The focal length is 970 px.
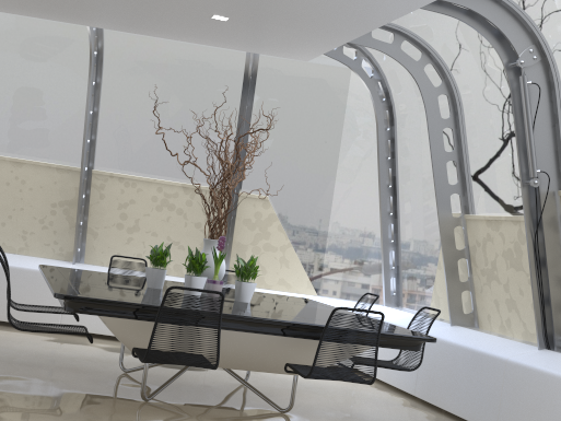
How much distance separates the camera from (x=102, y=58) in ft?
32.8

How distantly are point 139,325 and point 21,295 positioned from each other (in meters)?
4.19

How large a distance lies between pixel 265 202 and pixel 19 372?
3721 mm

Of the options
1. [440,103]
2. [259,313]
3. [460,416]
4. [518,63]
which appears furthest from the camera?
[440,103]

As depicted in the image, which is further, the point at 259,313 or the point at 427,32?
the point at 427,32

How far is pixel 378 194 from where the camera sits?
10126 millimetres

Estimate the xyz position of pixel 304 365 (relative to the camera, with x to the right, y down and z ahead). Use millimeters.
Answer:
(158, 1020, 6330)

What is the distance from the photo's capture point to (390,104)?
395 inches

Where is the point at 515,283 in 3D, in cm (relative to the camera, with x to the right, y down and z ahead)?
(195, 61, 793)

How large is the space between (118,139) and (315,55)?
273 cm

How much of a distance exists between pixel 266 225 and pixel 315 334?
4.26 meters

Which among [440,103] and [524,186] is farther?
[440,103]

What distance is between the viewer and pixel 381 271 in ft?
34.8

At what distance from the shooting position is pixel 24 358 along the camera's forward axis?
809 cm

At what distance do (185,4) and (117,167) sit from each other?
3.30 meters

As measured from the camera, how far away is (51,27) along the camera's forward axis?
9.87 m

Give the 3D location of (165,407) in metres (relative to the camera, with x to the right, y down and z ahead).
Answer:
(-0.79, 1.36, 6.71)

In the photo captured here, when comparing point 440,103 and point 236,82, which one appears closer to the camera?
point 440,103

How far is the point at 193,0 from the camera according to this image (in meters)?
7.23

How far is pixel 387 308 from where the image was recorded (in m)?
10.2

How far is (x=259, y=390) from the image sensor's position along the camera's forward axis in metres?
8.02

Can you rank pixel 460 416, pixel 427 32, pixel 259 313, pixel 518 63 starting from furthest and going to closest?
pixel 427 32, pixel 460 416, pixel 518 63, pixel 259 313

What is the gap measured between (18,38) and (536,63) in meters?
5.39
